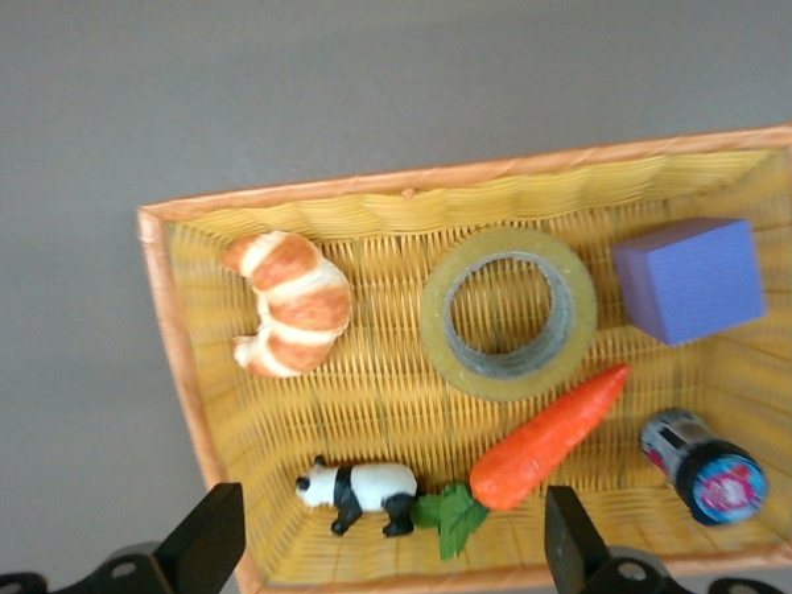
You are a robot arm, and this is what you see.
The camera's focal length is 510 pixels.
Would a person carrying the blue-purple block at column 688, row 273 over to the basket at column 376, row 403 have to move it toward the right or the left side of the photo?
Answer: Left
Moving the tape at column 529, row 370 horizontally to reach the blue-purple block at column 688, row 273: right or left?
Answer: Right
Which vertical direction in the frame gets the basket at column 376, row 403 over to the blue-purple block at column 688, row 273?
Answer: Up
